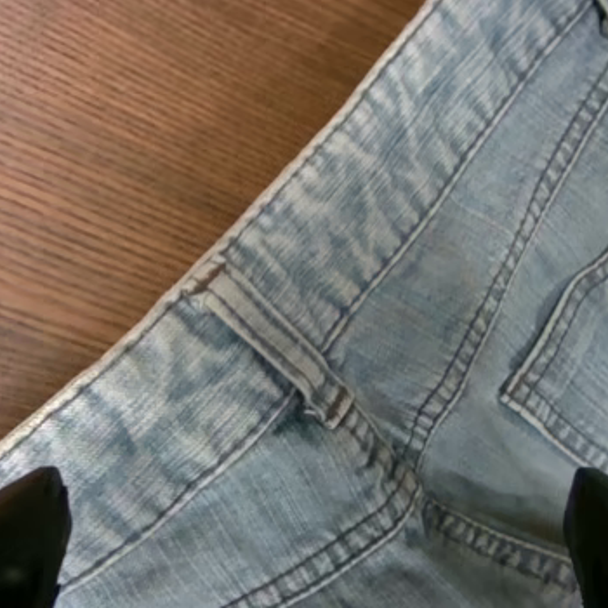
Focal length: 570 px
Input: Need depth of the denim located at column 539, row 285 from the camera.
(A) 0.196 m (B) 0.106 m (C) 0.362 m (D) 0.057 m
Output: (A)
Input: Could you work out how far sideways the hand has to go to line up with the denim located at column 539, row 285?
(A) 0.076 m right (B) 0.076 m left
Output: (A)
